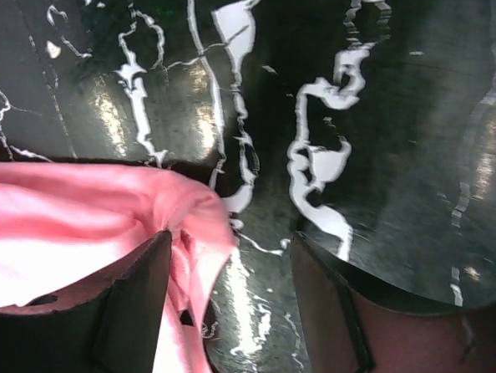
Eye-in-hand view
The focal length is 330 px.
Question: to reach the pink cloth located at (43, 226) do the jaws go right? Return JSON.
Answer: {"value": false}

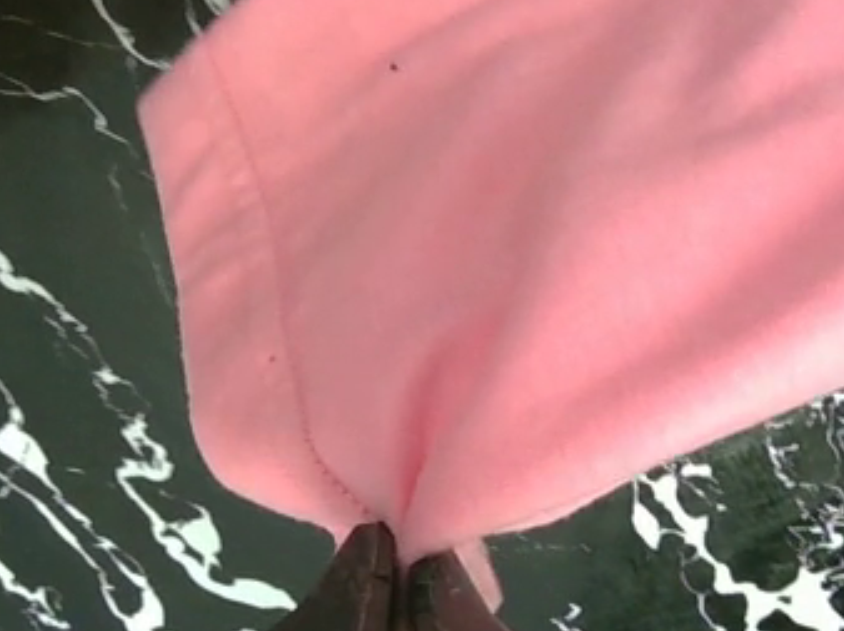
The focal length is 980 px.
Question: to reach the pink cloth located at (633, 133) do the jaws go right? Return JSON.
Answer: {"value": true}

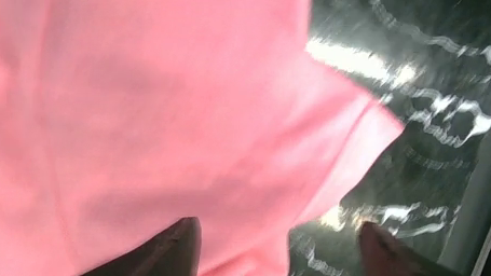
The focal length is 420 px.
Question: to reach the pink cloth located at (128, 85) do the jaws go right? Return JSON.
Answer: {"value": false}

